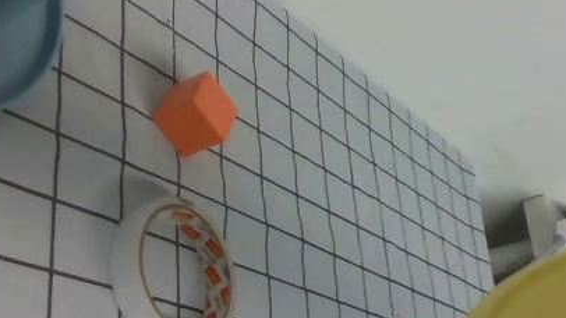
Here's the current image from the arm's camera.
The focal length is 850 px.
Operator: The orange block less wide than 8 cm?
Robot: Yes.
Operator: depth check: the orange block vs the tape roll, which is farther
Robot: The orange block.
